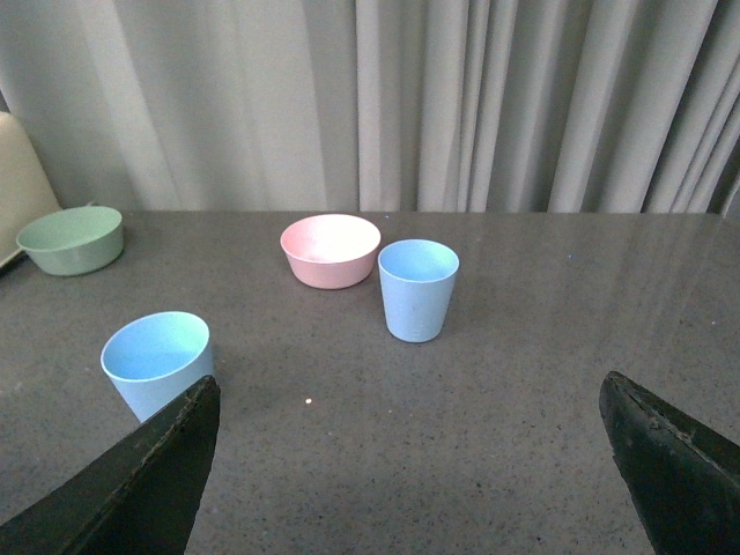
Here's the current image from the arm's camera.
**Tell me the distance from the camera to the surface at x=694, y=90. Tell me briefly.**
The camera is 61.2 centimetres from the surface at x=694, y=90.

**Depth check: which is nearer the camera, the surface at x=500, y=438 or the surface at x=639, y=405? Tell me briefly.**
That would be the surface at x=639, y=405.

**Which of the surface at x=472, y=96 or the surface at x=43, y=531 is the shorter distance from the camera? Tell me briefly.**
The closer one is the surface at x=43, y=531.

**Is the surface at x=317, y=252 at less than 90 centimetres from the camera?**
yep

**How far is the surface at x=532, y=56 from where the picture was taken? Tell me briefly.**
I'd say 61.2 centimetres.

**How far does the surface at x=43, y=531 sit from the surface at x=472, y=96? Tell me briefly.**
Approximately 65.2 centimetres.

